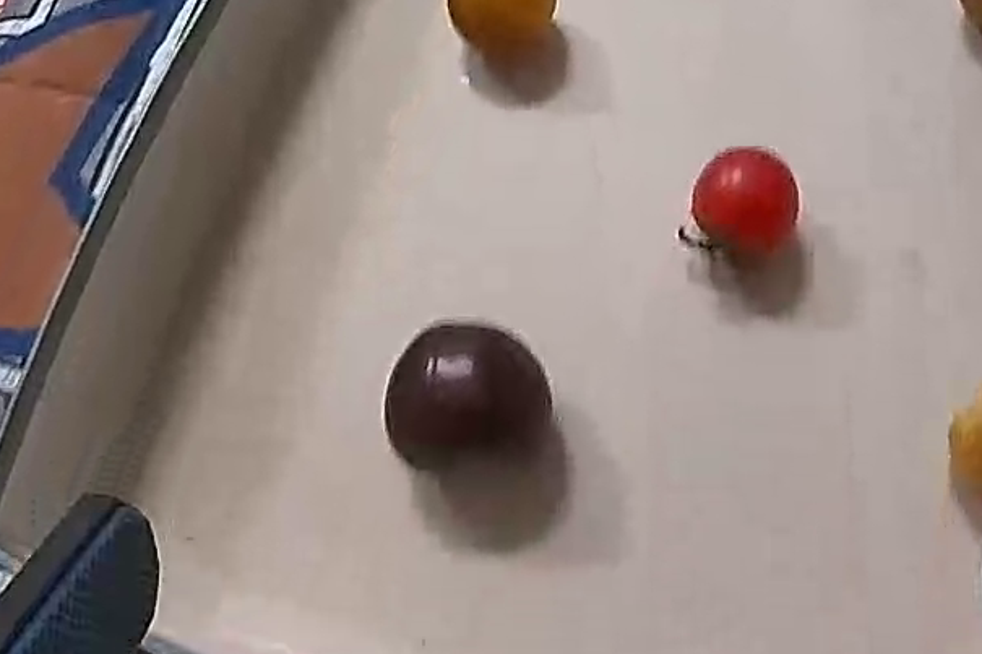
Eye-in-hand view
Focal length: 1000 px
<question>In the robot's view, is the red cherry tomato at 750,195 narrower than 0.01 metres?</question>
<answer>No</answer>
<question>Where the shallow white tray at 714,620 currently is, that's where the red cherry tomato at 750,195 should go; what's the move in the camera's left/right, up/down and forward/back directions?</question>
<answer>0.008 metres to the left; 0.074 metres down; 0.016 metres back</answer>
